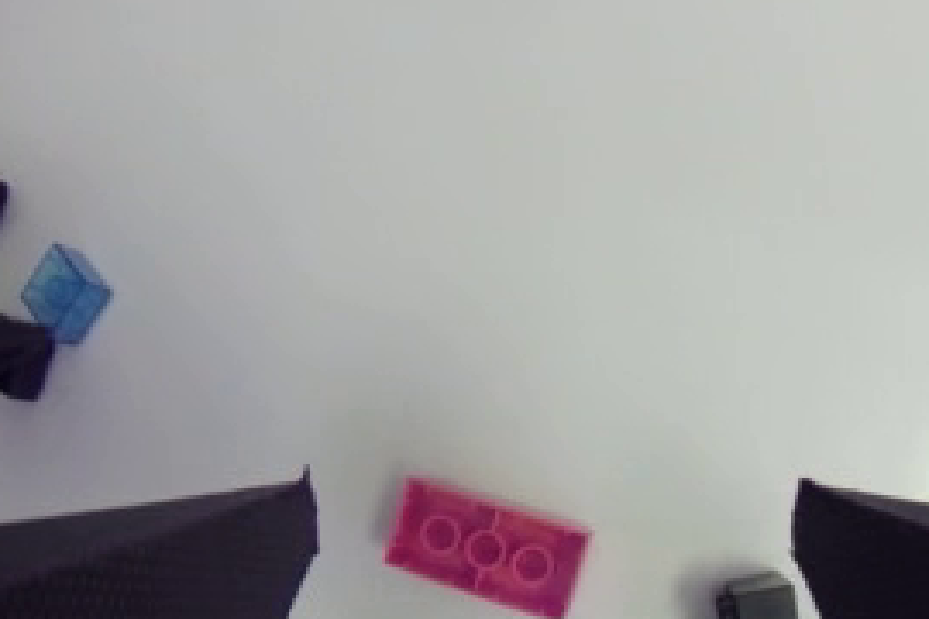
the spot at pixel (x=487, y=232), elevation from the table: 0.0 cm
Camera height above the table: 27.4 cm
